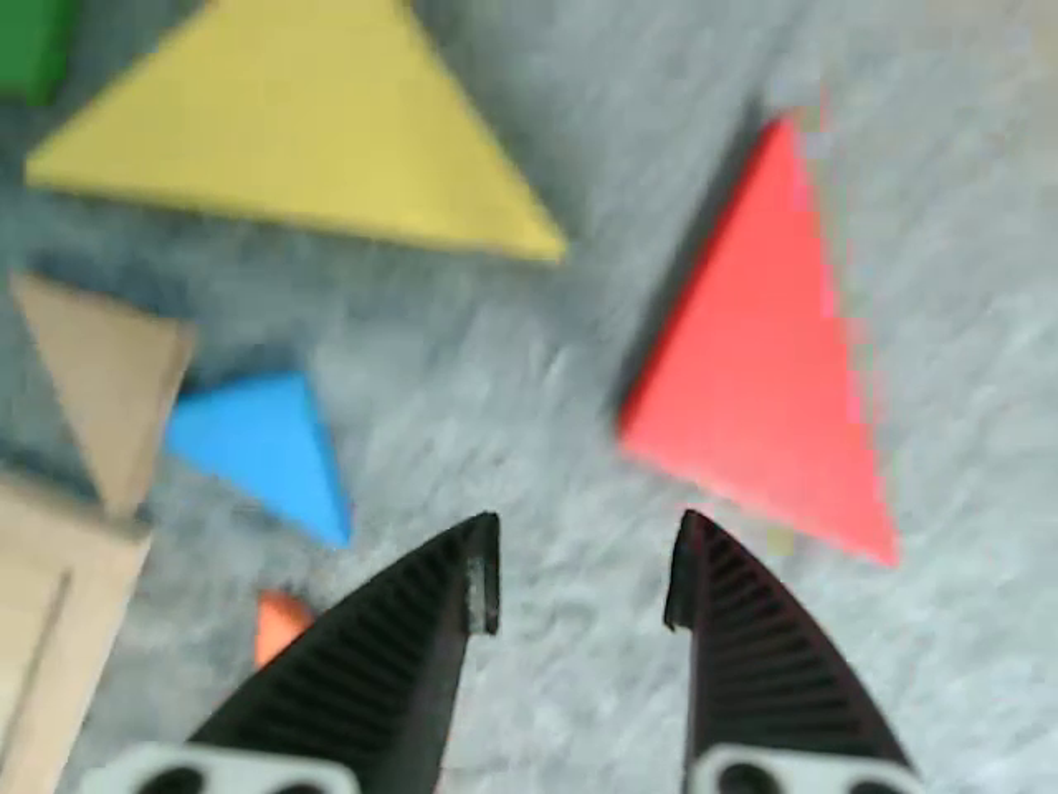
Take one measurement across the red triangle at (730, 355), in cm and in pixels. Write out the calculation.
True size: about 4.8 cm
Edges: (621, 380), (848, 329)
Size in the image = sqrt((848 - 621)^2 + (380 - 329)^2) = 233 px
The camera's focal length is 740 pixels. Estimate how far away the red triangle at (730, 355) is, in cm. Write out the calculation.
Depth = focal length * true size / size in the image = 740 * 4.8 / 233 = 15.2 cm
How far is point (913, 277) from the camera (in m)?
0.158
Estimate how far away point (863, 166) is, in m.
0.152
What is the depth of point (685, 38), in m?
0.144
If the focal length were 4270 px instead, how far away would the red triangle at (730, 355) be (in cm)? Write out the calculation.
Depth = focal length * true size / size in the image = 4270 * 4.8 / 233 = 88.0 cm
